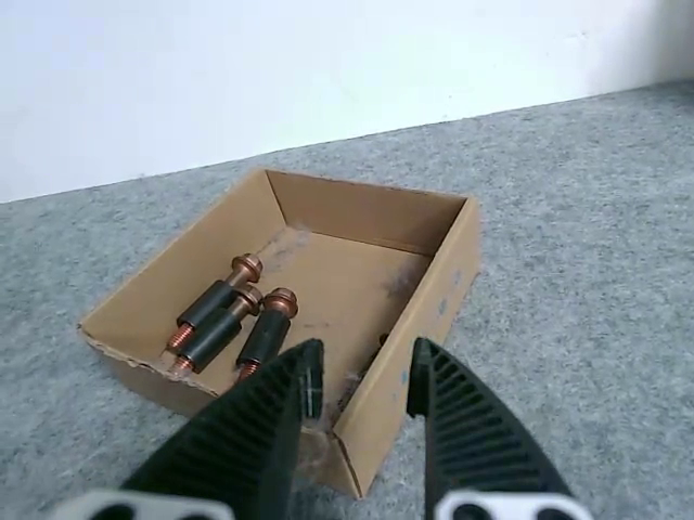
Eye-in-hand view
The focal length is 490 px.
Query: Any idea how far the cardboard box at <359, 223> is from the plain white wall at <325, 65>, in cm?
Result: 19 cm.
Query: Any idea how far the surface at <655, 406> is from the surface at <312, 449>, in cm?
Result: 15 cm.
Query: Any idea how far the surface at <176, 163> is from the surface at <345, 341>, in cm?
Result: 31 cm.
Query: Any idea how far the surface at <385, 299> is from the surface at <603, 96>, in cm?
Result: 32 cm.
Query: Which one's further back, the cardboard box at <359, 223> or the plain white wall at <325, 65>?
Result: The plain white wall.
